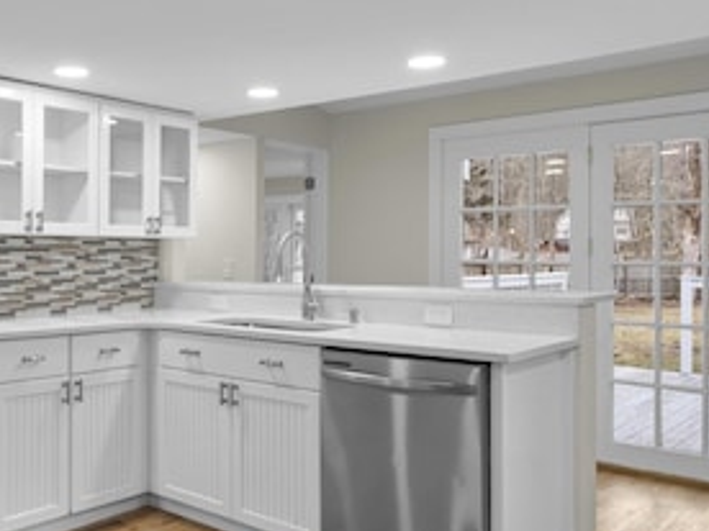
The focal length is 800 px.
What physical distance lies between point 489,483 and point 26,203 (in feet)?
7.49

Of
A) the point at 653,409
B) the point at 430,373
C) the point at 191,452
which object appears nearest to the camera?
the point at 430,373

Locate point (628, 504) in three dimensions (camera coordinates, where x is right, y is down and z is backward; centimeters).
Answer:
(129, 117, -435)

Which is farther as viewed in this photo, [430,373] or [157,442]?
[157,442]

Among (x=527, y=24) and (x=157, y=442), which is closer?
(x=527, y=24)

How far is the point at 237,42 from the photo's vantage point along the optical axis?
10.1 feet

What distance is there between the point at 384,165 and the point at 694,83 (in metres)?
1.90

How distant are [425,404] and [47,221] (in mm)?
2038

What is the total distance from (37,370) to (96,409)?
14.7 inches

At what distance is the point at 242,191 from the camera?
5.57m

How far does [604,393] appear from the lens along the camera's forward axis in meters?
5.00

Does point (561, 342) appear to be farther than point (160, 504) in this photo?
No

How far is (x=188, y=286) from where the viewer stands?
4.48 metres

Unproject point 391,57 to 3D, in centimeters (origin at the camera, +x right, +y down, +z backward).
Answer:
(13, -87, -345)

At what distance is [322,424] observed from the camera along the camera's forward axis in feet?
10.2

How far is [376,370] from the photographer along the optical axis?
294 cm

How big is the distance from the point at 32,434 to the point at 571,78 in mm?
3693

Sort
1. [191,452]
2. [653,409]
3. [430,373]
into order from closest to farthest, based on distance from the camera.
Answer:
[430,373], [191,452], [653,409]

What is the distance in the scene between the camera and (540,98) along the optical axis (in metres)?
5.19

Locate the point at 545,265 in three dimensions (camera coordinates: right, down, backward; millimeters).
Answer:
(1105, -1, -5247)

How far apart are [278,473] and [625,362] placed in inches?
98.7

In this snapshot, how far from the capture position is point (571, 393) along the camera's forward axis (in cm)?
325

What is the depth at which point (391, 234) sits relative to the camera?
5.75 meters
